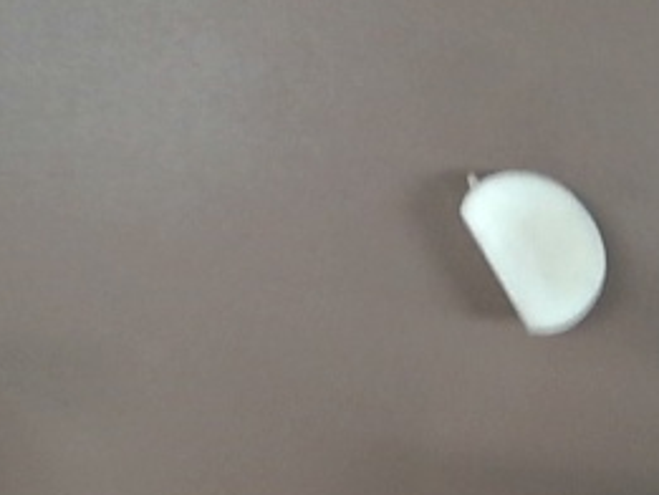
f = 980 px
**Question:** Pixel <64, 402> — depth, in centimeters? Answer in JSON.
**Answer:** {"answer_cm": 42.2}

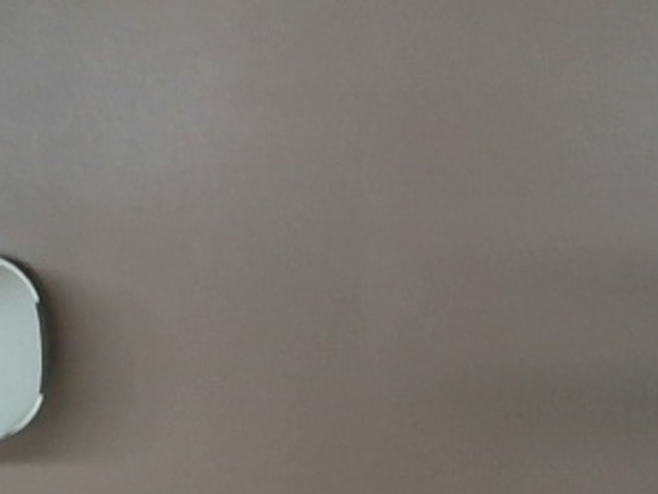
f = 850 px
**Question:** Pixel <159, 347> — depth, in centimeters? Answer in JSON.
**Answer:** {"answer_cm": 62.9}

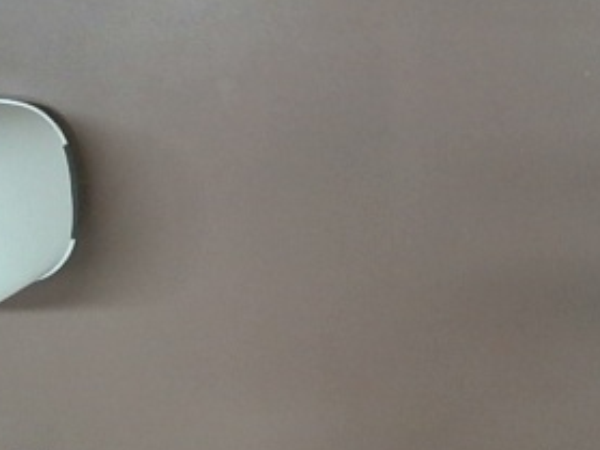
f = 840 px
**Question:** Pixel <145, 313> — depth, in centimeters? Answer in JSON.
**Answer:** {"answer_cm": 65.2}

